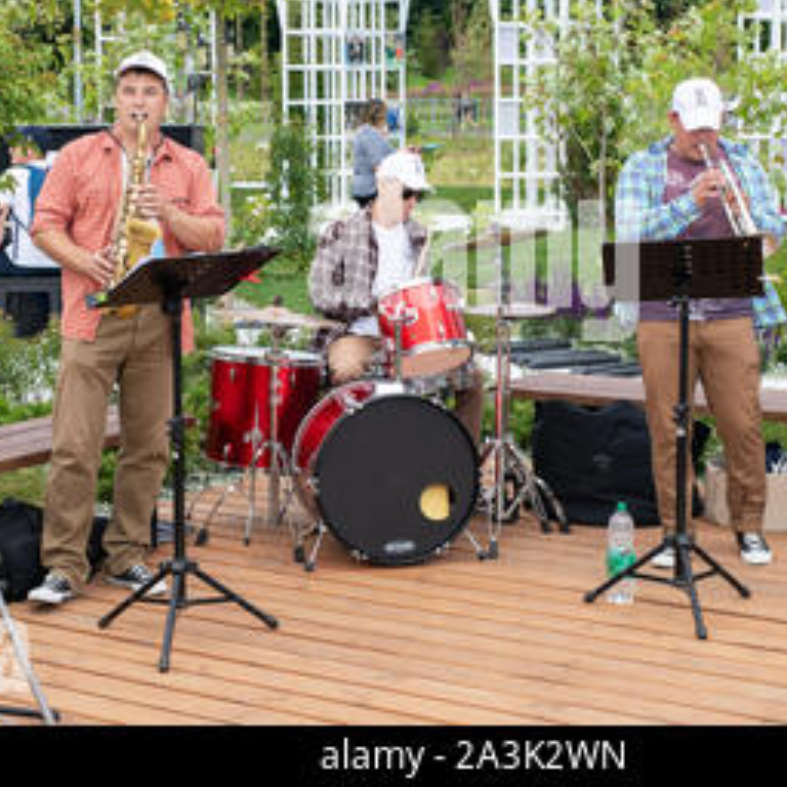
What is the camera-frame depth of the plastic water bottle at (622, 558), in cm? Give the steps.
Opposite edges: (620, 501), (620, 604)
Actual span across the line of sight ≈ 35.0 cm
Span in pixels = 604 − 501 = 103 px
Focal length ≈ 1770 px
Depth = focal length × actual span / span in pixels = 1770 × 35.0 / 103 = 601.5 cm
